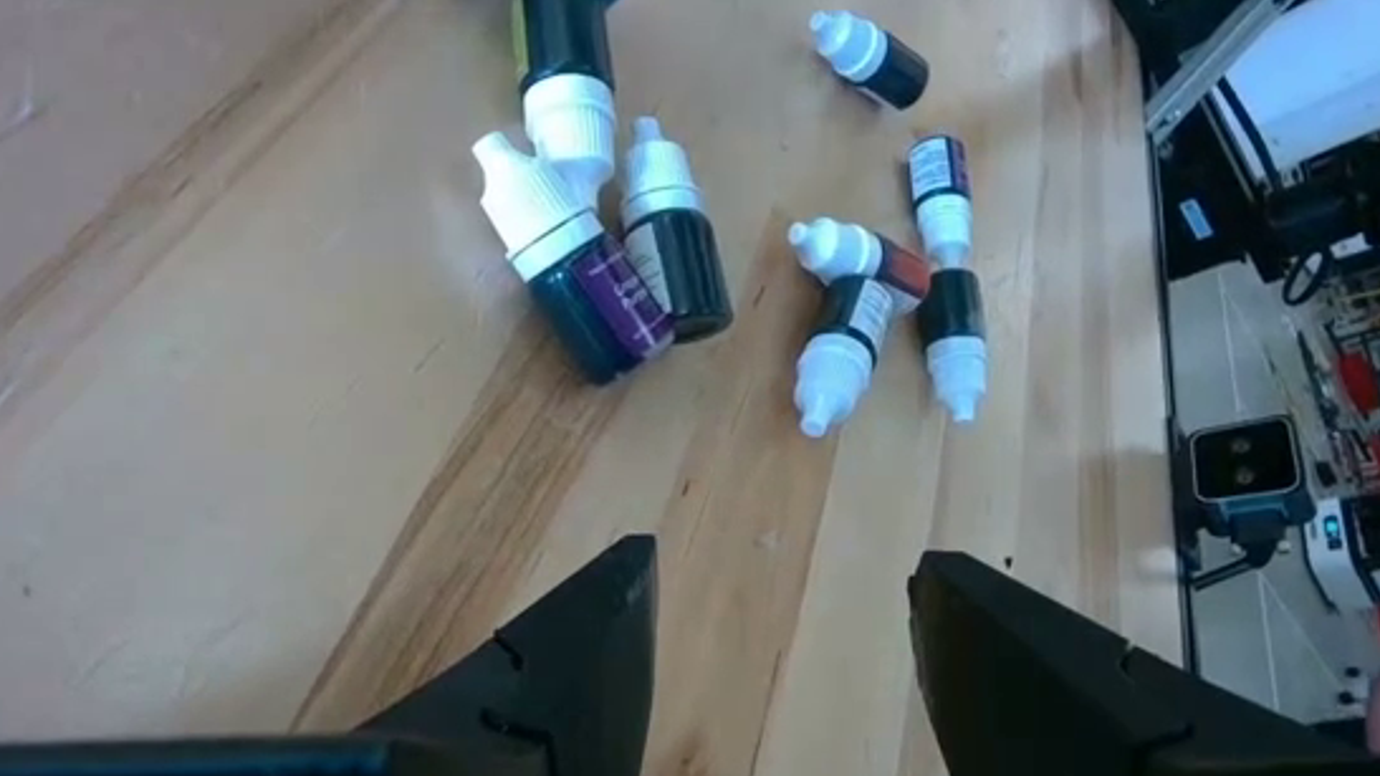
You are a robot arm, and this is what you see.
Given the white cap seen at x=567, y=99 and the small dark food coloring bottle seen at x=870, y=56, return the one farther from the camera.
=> The small dark food coloring bottle is the more distant one.
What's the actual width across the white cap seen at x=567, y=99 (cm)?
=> Something like 1.2 centimeters.
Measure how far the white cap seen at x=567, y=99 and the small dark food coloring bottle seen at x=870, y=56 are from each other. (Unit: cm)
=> approx 10.0 centimeters
